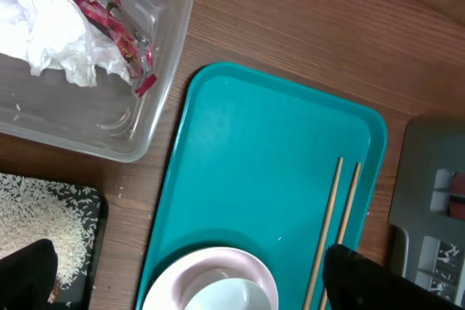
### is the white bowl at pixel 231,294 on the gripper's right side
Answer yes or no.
Yes.

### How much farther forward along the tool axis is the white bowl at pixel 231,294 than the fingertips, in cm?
19.1 cm.

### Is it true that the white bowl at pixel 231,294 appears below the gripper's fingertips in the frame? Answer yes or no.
Yes.

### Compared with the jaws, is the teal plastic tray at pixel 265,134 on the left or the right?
Right.

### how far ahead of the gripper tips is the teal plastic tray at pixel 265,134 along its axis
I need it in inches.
11.0 in.

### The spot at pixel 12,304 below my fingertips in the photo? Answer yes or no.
Yes.

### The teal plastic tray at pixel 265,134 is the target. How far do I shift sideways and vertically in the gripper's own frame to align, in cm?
Right: 10.0 cm, down: 6.7 cm.

